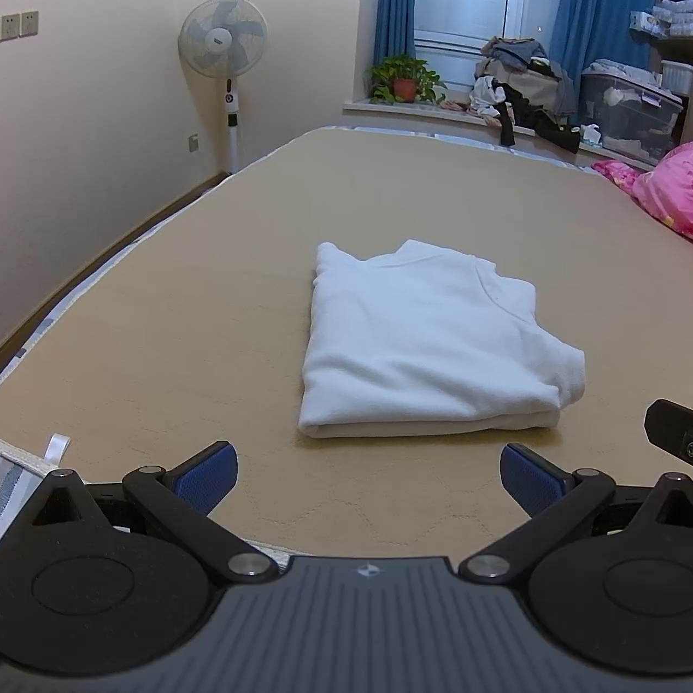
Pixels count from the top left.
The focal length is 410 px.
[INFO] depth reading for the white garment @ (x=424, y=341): 14 in.
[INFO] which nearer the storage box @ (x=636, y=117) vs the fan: The fan.
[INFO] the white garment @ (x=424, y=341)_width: 9 in.
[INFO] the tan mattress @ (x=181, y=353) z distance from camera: 15 in.
